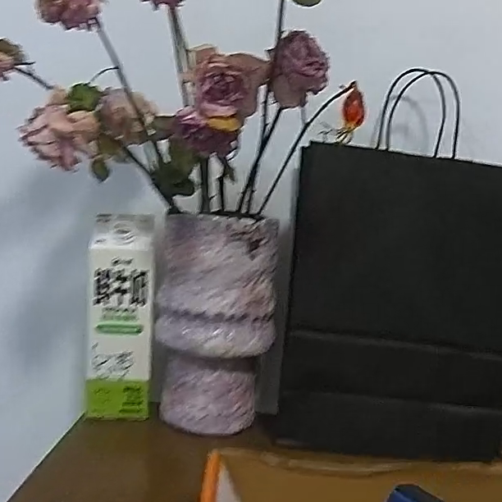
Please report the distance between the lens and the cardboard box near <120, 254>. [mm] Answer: 668
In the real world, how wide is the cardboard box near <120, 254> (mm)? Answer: 72
